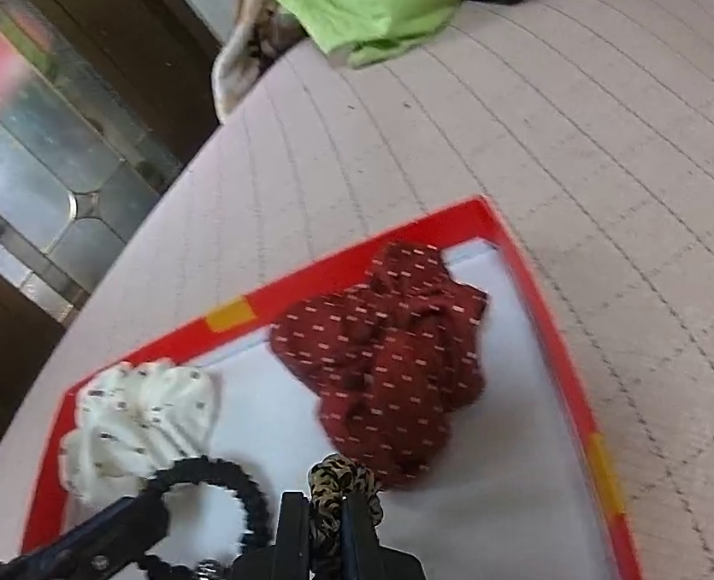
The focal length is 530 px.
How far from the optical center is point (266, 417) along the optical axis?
0.225 m

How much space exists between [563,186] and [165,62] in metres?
0.837

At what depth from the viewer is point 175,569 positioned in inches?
6.81

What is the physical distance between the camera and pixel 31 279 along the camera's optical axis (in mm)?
709

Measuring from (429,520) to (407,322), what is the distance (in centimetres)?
7.1

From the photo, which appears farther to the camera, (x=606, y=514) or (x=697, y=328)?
(x=697, y=328)

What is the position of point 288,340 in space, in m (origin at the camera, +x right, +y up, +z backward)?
(-0.026, -0.019, -0.195)

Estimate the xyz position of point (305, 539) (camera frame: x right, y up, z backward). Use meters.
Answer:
(-0.010, -0.048, -0.094)

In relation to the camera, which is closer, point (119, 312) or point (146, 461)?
point (146, 461)

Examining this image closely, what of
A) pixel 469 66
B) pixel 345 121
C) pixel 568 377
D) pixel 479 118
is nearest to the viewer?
pixel 568 377

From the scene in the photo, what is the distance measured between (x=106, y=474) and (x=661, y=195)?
0.911 ft

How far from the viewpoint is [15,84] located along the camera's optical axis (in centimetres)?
66.1

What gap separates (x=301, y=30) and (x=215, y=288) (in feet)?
1.275

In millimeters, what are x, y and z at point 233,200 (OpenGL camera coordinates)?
(-98, 74, -413)

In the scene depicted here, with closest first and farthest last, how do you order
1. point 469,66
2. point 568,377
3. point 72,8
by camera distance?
1. point 568,377
2. point 469,66
3. point 72,8

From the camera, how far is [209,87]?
36.42 inches

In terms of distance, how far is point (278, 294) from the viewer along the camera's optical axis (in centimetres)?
25.1

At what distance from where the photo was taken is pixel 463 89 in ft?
1.145

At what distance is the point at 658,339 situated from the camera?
17.1 centimetres

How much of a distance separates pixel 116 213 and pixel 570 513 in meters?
0.850

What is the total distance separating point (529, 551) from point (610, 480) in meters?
0.040

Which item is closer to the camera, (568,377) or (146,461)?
(568,377)

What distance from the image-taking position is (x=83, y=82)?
29.46 inches
